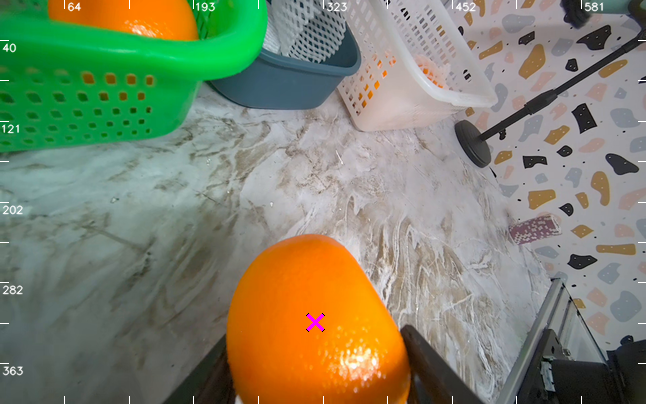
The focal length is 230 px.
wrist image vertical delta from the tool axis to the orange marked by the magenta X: Up 1.1 inches.
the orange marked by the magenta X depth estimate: 2.7 inches.
